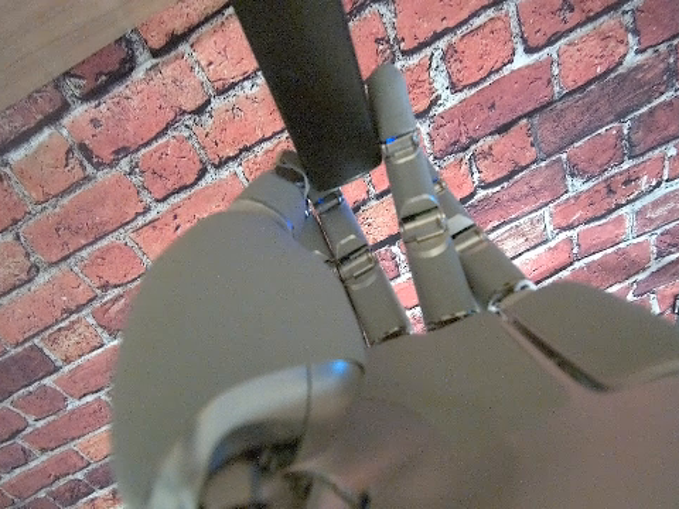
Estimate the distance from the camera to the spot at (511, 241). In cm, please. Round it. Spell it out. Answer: Fifty-four centimetres
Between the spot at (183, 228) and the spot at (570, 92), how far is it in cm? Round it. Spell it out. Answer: Fifty-nine centimetres
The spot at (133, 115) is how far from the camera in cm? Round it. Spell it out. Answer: Forty centimetres
